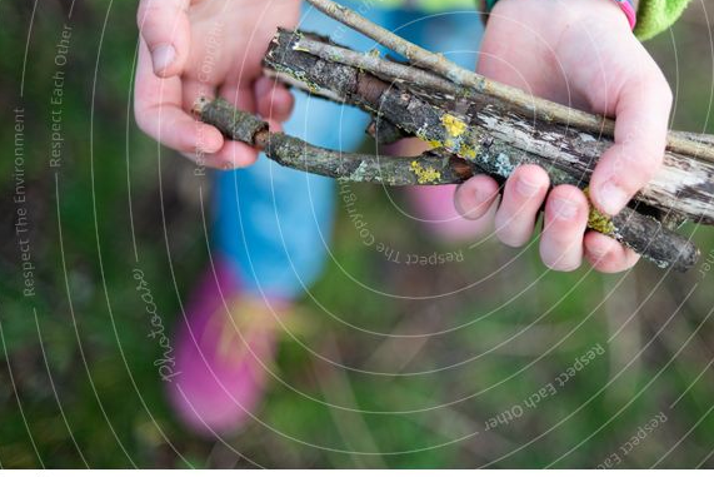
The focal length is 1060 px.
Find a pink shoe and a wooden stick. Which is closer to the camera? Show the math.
Pink shoe: pixel (223, 353), depth ≈ 64.6 cm
Wooden stick: pixel (553, 107), depth ≈ 43.2 cm
Depths: 43.2 < 64.6
Closer: wooden stick
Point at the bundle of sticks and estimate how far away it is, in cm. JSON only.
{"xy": [510, 138], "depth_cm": 43.0}
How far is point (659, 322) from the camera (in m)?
0.66
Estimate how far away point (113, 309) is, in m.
0.61
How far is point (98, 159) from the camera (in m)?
0.64
